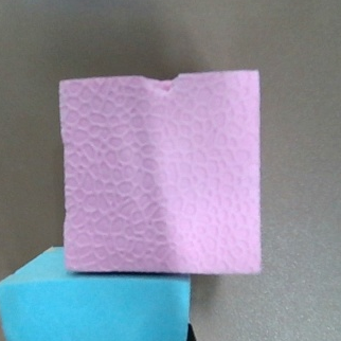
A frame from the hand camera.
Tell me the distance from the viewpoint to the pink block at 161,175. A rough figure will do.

It's 12 cm away.

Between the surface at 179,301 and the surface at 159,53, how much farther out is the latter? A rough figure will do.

Estimated 6 cm.

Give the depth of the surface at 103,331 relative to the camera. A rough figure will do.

Roughly 12 cm.

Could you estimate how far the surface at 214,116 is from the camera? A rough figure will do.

The camera is 12 cm from the surface at 214,116.

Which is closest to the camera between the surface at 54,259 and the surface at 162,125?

The surface at 162,125 is in front.

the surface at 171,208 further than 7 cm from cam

yes

